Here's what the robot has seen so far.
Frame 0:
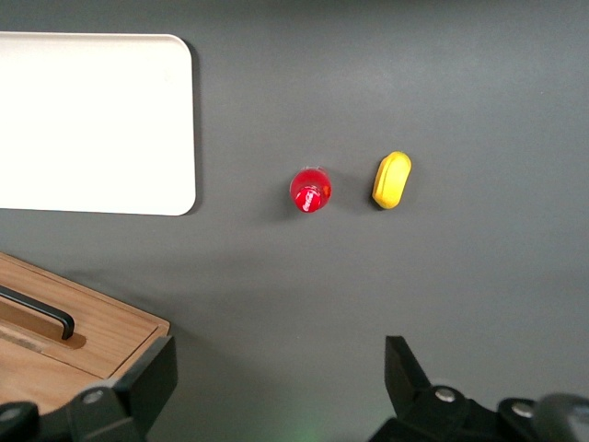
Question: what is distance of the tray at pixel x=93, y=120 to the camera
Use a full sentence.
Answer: The camera sees the tray at pixel x=93, y=120 at a depth of 21.4 inches.

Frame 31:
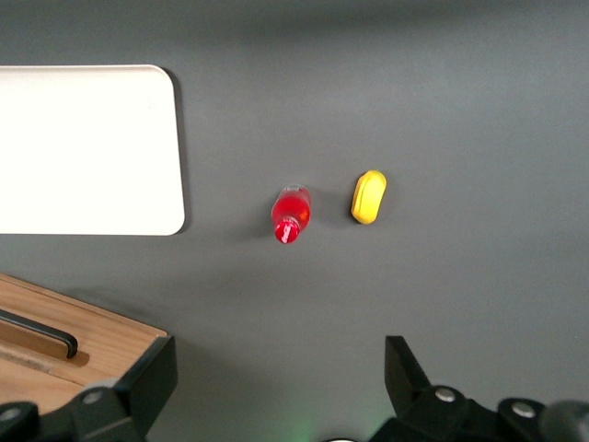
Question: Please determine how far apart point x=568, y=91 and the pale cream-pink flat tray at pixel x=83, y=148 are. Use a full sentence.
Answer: Measured point to point, point x=568, y=91 and the pale cream-pink flat tray at pixel x=83, y=148 are 29.7 inches apart.

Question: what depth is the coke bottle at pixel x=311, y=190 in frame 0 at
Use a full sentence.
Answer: Relative to the camera, the coke bottle at pixel x=311, y=190 in frame 0 sits at a depth of 14.6 inches.

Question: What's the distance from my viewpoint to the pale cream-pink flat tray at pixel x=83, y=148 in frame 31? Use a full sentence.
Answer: The pale cream-pink flat tray at pixel x=83, y=148 in frame 31 sits 22.3 inches from the camera.

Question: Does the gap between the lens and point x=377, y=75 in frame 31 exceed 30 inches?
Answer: Nope

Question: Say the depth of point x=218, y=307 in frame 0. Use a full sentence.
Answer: Seen from the camera, point x=218, y=307 in frame 0 lies at a depth of 23.5 inches.

